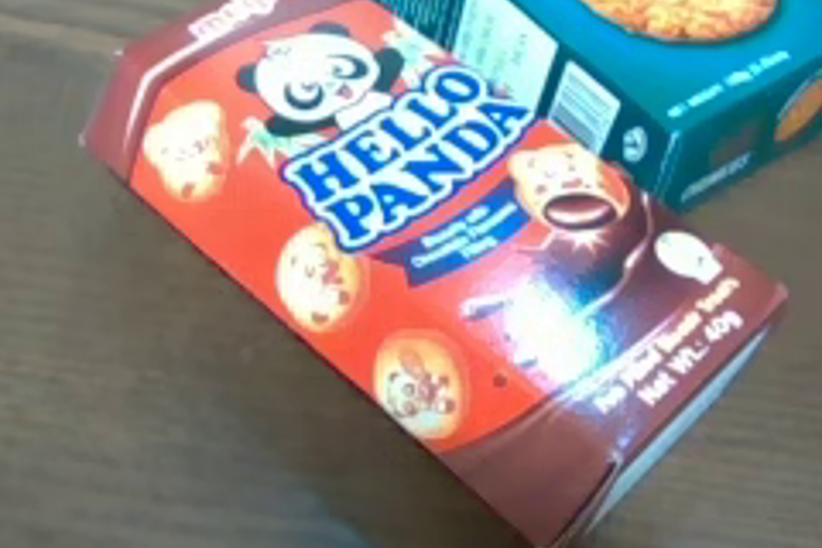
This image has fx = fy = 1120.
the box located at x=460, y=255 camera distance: 21.6 centimeters
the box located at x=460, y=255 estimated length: 13.7 centimeters
